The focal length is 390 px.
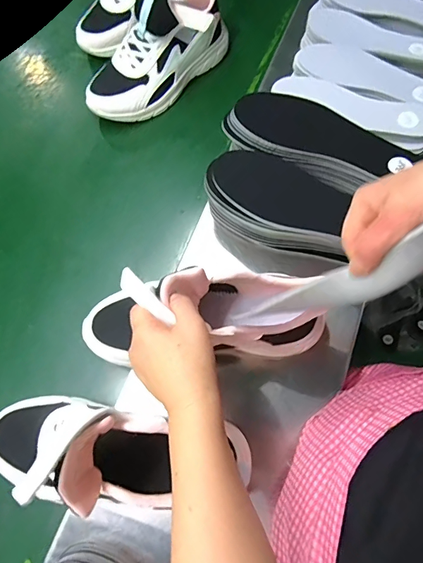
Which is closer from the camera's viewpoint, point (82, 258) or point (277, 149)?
point (277, 149)

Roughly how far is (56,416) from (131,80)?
18.96 inches

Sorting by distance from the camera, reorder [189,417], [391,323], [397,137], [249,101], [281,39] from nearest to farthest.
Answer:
[189,417] → [249,101] → [397,137] → [281,39] → [391,323]

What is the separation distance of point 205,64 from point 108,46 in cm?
16.0

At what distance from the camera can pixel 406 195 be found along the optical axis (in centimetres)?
25.4

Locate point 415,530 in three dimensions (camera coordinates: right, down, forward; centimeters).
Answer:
(10.8, 13.1, 21.3)

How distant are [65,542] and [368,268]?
1.339 ft

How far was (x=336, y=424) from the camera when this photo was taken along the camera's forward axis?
381mm

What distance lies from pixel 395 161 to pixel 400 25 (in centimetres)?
30.1

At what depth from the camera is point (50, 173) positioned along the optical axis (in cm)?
59.6

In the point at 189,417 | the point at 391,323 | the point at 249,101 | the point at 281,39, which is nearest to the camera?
the point at 189,417

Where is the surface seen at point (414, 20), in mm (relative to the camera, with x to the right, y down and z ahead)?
(314, -403, 598)

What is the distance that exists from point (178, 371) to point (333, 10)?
62.9 cm

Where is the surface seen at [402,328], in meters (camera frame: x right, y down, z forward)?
(0.543, 0.133, 1.127)

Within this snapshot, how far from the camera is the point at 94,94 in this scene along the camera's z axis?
0.592m

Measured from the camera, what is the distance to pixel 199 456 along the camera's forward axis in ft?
0.895

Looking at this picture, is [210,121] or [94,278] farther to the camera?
[210,121]

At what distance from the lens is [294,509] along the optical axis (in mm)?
353

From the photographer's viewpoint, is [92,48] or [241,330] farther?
[92,48]

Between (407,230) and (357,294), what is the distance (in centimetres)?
6.6

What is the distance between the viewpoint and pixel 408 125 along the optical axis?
0.522 meters

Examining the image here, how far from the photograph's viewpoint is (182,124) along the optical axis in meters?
0.642

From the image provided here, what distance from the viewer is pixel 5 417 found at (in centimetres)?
41.3
